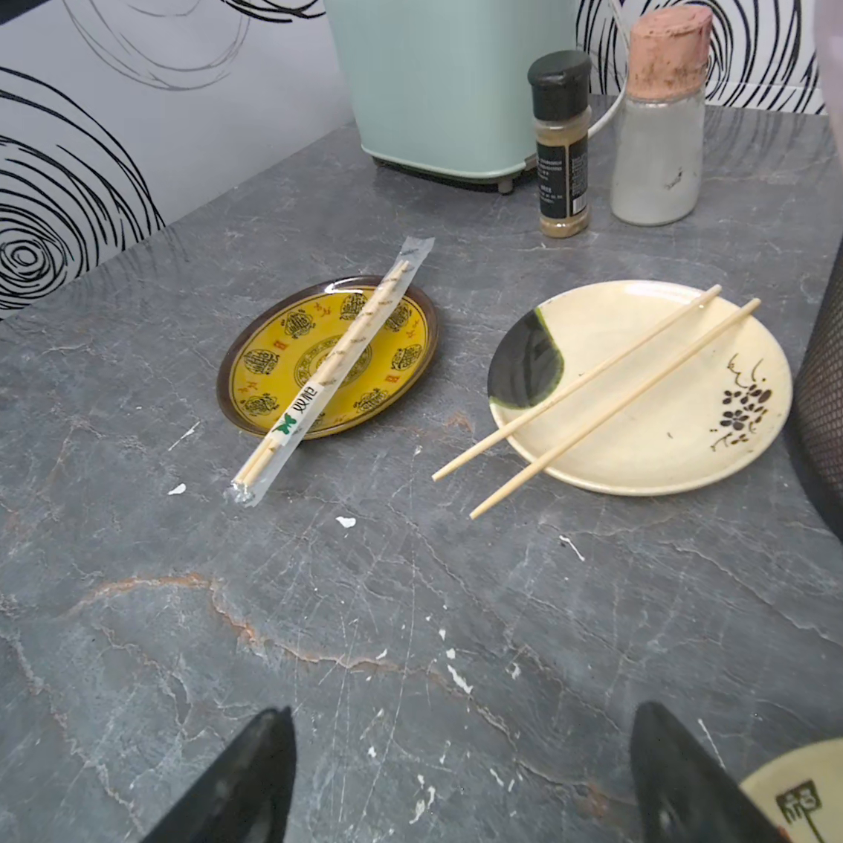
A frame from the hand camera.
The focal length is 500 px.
(1) For the TCP to reach the spice jar seen at (561, 69), what translation is needed in the TCP frame? [cm] Number only. Use signs: + is right and up and forward.
Solution: [6.0, 14.5, 31.5]
(2) Measure the gap from the fingertips to the yellow plate seen at (284, 345). [cm] Number only.
Solution: 32.3
